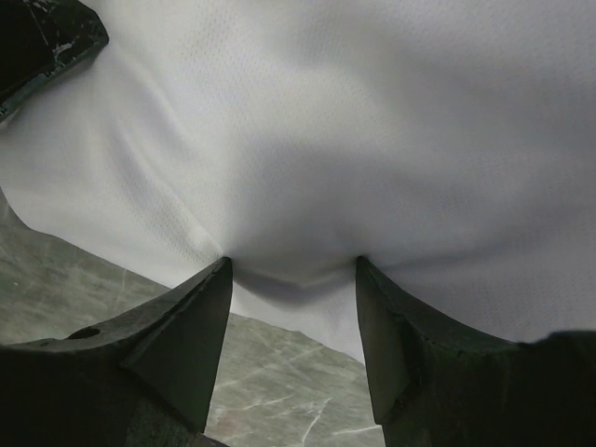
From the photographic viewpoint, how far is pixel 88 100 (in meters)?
0.135

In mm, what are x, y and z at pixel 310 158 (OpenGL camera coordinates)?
(2, 20, -117)

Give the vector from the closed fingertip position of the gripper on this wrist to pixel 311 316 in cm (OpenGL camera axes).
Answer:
(0.8, -2.6, -2.2)

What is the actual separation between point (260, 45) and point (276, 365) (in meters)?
0.187

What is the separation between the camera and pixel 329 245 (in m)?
0.140

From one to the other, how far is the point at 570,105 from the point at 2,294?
347mm

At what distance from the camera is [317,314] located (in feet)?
0.554

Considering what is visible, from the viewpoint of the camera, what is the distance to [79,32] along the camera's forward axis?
0.114m

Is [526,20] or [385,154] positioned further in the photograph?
[385,154]

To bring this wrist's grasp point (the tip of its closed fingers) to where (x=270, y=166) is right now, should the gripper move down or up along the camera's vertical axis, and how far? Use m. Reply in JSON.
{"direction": "up", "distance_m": 0.037}

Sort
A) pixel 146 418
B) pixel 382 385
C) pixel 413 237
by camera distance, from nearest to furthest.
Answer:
pixel 146 418
pixel 382 385
pixel 413 237

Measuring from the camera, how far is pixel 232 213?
140mm

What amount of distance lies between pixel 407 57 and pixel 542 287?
0.306 ft

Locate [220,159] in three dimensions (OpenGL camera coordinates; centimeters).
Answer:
(-2.9, 2.1, -12.6)

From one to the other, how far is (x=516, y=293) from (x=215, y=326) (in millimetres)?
107

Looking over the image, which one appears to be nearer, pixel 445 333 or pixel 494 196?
pixel 445 333

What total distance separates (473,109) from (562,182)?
0.035 m

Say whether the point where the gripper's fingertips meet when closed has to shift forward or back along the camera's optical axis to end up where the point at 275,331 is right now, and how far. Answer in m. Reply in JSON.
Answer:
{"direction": "forward", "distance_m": 0.057}

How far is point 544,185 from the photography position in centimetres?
10.4

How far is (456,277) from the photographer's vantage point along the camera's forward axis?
5.19 inches

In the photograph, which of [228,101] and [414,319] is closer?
[414,319]

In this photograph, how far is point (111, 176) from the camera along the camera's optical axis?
5.83 inches

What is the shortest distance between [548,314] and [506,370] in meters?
0.114

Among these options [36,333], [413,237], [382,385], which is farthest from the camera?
[36,333]

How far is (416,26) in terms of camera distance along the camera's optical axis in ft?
0.286

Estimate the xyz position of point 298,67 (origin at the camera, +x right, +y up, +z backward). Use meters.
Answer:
(-0.002, 0.043, -0.101)

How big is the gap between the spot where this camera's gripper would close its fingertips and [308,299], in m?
0.024
